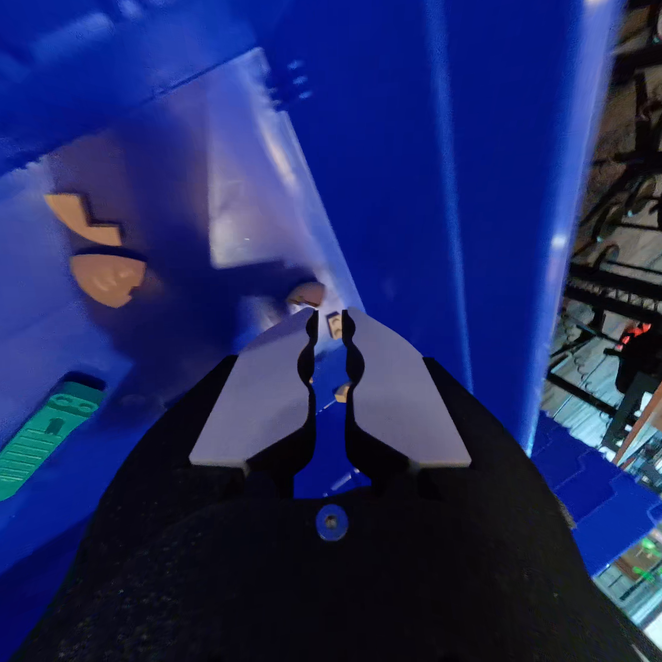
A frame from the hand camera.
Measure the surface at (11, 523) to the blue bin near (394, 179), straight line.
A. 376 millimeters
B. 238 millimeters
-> B. 238 millimeters
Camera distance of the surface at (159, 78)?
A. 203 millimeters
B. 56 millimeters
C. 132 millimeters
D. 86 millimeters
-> D. 86 millimeters
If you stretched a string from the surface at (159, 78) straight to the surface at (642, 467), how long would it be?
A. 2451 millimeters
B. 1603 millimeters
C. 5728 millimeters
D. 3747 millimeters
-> C. 5728 millimeters
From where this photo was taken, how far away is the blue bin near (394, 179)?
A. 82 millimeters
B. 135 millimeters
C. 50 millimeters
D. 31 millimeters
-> A. 82 millimeters
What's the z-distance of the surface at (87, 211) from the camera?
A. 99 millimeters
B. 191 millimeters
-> A. 99 millimeters
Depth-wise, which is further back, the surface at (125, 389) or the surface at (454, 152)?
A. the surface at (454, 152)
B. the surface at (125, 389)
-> B. the surface at (125, 389)
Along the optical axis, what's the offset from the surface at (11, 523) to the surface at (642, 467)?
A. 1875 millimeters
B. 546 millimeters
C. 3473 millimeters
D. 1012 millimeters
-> C. 3473 millimeters
